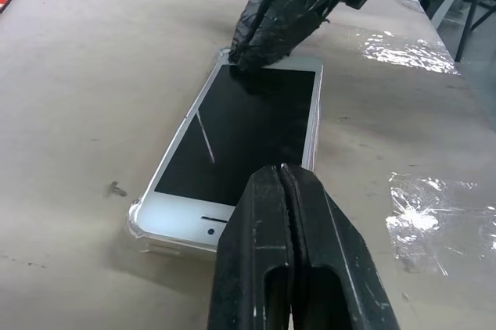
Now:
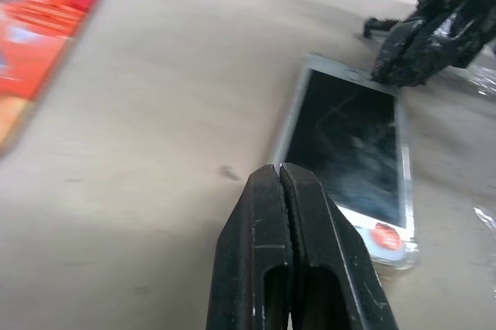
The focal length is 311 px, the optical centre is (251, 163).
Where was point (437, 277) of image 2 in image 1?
hidden
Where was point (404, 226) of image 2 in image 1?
hidden
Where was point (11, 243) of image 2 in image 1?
out of view
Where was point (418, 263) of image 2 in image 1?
hidden
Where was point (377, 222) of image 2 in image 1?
hidden
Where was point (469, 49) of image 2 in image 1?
moved
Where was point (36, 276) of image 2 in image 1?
out of view
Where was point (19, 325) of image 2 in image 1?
out of view
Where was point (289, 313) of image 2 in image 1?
on the gripper
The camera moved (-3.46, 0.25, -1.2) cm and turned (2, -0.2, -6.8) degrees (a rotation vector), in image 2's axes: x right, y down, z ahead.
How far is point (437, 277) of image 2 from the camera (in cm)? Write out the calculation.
Same point in image 1: hidden, so can't triangulate
Estimated depth ≈ 11.4 cm
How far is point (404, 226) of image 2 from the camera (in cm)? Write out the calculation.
Same point in image 1: hidden, so can't triangulate
Estimated depth ≈ 12.3 cm
